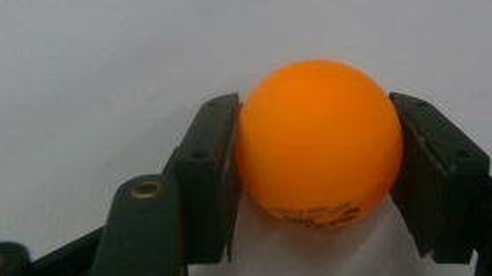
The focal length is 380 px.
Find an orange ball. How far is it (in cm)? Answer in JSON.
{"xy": [318, 149], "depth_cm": 6.5}
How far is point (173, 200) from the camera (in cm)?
6.4
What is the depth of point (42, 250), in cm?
9.5
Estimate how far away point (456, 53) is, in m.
0.142
